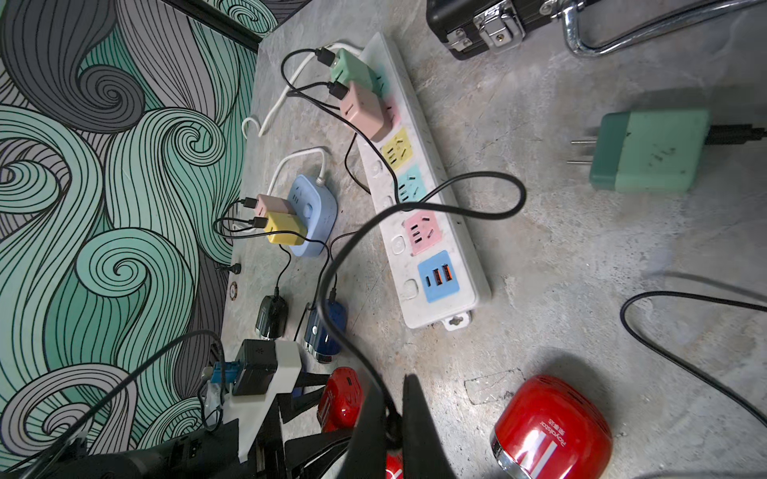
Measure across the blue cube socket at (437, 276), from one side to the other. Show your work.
Physical size ~ 3.1 cm
Edges: (421, 282), (454, 271)
Apparent size = sqrt((454 - 421)**2 + (282 - 271)**2) = 35 px
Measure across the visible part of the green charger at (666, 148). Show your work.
Physical size ~ 4.3 cm
Edges: (666, 109), (666, 191)
Apparent size = 191 - 109 = 82 px
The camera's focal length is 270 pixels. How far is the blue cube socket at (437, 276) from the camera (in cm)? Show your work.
Distance from the camera = focal length * physical size / apparent size = 270 * 3.1 / 35 = 23.9 cm
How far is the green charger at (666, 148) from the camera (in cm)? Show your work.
Distance from the camera = focal length * physical size / apparent size = 270 * 4.3 / 82 = 14.2 cm
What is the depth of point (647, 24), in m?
0.176
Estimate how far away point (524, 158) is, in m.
0.220
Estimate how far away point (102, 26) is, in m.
0.490
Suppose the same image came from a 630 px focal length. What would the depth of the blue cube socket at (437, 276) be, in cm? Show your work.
Distance from the camera = focal length * physical size / apparent size = 630 * 3.1 / 35 = 55.8 cm
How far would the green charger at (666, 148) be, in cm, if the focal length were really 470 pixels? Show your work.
Distance from the camera = focal length * physical size / apparent size = 470 * 4.3 / 82 = 24.6 cm
